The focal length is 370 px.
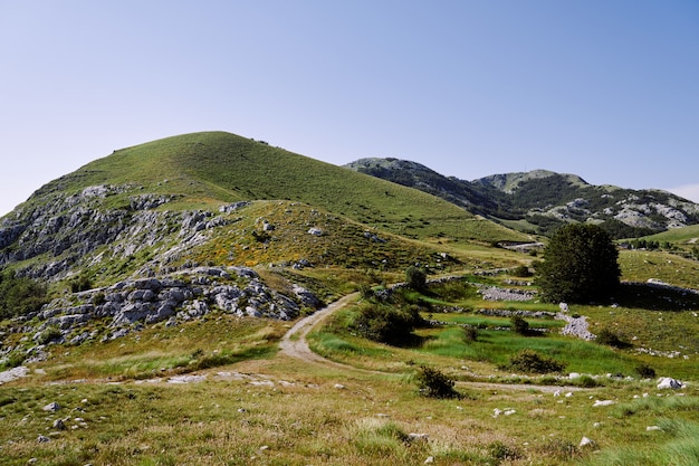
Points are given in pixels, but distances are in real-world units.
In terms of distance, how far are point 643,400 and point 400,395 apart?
10.8 meters

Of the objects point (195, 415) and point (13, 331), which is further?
point (13, 331)

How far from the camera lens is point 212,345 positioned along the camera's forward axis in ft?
107

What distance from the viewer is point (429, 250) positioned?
7994 cm

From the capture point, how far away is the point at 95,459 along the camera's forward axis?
9.23 m

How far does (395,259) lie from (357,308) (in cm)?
3069

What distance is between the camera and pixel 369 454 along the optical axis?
9094mm

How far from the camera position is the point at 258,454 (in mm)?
9367

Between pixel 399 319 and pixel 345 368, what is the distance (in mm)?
11564

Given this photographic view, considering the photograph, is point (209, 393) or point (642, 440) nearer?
point (642, 440)

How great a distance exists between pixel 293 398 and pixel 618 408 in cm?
1396

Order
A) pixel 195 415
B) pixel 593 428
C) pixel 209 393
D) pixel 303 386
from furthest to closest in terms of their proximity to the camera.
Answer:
pixel 303 386
pixel 209 393
pixel 195 415
pixel 593 428

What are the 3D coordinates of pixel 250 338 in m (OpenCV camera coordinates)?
(-9.08, 9.64, 33.97)

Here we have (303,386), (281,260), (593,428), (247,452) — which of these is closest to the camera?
(247,452)

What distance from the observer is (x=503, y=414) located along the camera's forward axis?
50.0ft

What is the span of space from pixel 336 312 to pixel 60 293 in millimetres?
63900

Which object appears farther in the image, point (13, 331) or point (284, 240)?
point (284, 240)

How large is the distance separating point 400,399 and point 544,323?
2675 cm

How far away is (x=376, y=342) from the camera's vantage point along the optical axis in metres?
35.9

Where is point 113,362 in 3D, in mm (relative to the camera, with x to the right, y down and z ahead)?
(-18743, 10280, 29344)

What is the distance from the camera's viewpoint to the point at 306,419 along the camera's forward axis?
1332 cm

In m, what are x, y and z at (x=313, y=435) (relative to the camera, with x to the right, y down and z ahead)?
(-1.11, 6.18, 11.31)

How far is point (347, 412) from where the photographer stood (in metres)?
14.9
